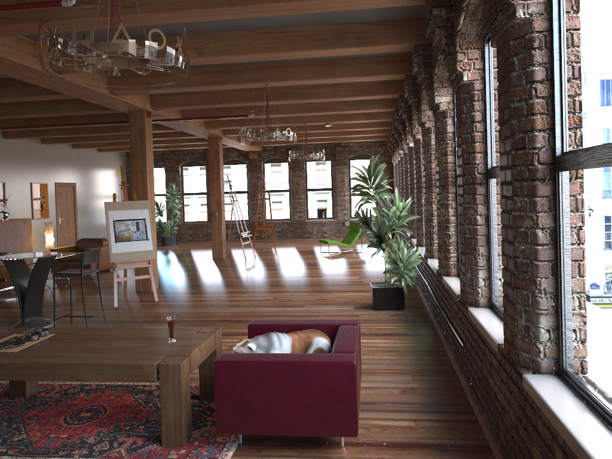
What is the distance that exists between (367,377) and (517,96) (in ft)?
9.32

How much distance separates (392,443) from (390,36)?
399cm

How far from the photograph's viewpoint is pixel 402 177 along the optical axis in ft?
41.9

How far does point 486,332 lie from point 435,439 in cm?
75

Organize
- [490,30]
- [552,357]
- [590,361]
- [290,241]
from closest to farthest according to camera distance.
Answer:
1. [590,361]
2. [552,357]
3. [490,30]
4. [290,241]

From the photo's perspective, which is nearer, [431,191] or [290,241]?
[431,191]

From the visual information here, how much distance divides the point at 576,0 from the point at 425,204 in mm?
4963

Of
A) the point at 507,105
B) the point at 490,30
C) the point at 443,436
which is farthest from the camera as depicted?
the point at 443,436

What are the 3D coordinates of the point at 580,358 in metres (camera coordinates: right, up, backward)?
(1.19, -0.67, -2.29)

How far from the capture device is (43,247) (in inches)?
549

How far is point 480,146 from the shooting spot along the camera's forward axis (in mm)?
3962

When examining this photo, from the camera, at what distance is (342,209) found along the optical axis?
58.6ft

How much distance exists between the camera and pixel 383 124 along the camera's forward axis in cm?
1285

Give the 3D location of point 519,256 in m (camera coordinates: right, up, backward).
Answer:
(1.06, -0.26, -2.64)

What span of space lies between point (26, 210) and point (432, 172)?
10796 millimetres

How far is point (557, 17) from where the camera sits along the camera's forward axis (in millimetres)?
2454

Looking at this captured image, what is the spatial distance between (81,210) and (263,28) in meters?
12.0

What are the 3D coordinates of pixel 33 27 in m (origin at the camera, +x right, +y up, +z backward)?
(-2.38, 1.55, -4.62)

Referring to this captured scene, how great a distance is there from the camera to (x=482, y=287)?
3.99 m

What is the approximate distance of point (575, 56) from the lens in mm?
2301

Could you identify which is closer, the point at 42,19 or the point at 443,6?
the point at 42,19

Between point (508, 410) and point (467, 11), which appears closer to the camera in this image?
point (508, 410)

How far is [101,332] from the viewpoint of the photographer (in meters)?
4.17
